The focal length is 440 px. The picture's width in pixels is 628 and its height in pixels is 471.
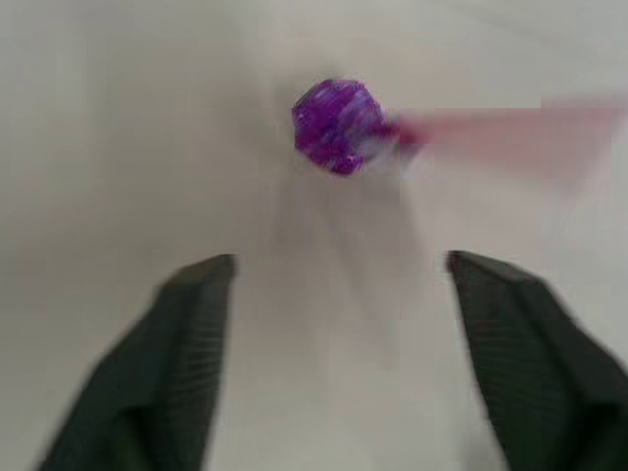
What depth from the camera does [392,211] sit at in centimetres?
12.7

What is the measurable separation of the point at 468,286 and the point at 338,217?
0.151ft

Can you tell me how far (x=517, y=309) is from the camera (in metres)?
0.07

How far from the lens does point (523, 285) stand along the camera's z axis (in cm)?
7.6

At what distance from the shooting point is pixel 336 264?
0.12 metres

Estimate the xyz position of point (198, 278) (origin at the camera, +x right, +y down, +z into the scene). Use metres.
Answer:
(-0.021, 0.008, 0.079)

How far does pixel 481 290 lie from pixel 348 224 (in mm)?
49

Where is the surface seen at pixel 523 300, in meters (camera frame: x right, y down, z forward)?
(0.035, 0.011, 0.072)

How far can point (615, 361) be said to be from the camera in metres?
0.06

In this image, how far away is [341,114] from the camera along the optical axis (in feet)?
0.38

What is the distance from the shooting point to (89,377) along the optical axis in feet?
0.22

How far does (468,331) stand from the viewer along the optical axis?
93 mm

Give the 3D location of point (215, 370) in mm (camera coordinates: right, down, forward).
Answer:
(-18, 25, 82)

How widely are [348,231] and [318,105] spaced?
3.6 centimetres

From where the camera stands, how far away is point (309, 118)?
116 millimetres
